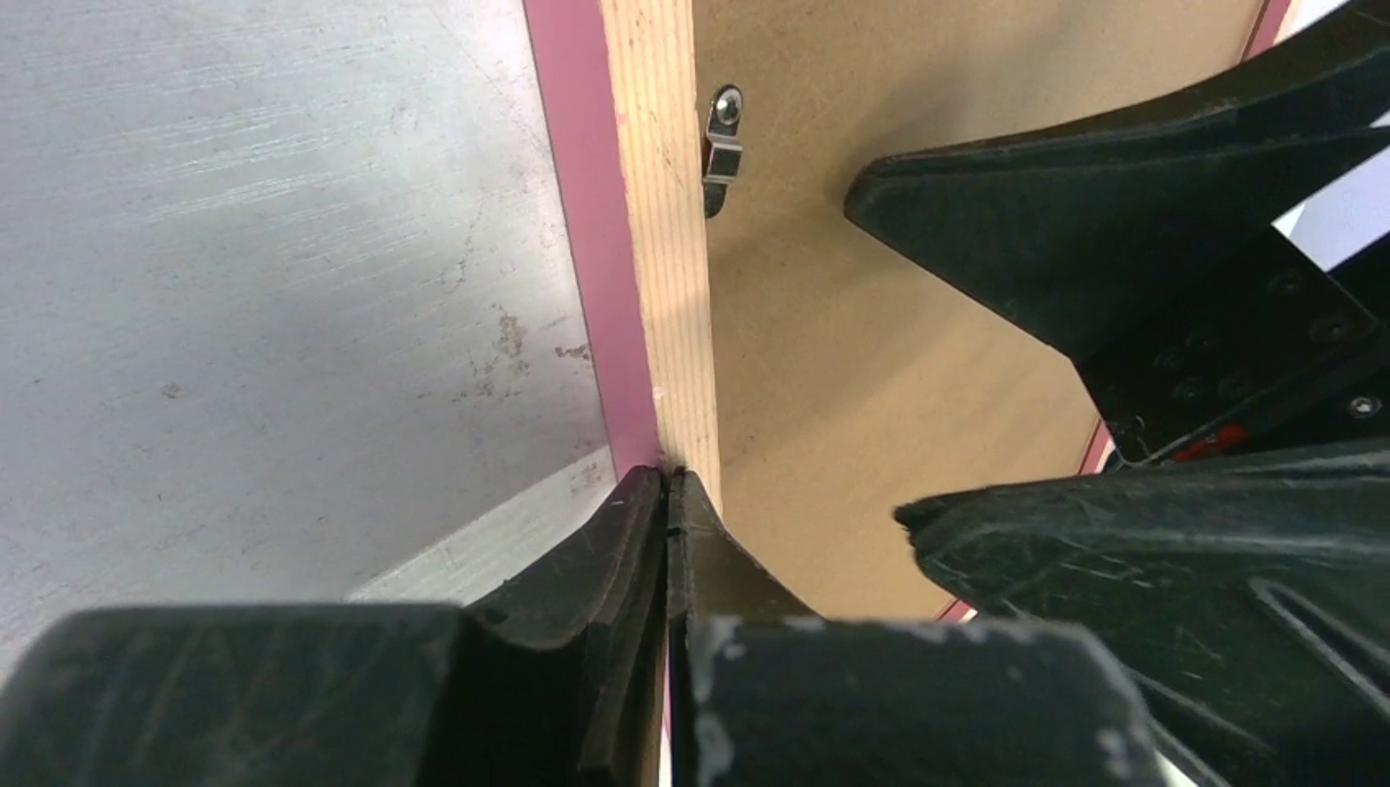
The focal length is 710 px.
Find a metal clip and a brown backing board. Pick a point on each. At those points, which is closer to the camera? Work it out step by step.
Metal clip: pixel (722, 156), depth ≈ 12.9 cm
Brown backing board: pixel (895, 400), depth ≈ 22.7 cm
Depths: 12.9 < 22.7
Closer to the camera: metal clip
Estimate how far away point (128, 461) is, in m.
0.097
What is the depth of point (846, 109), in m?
0.148
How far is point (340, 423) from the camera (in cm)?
11.5
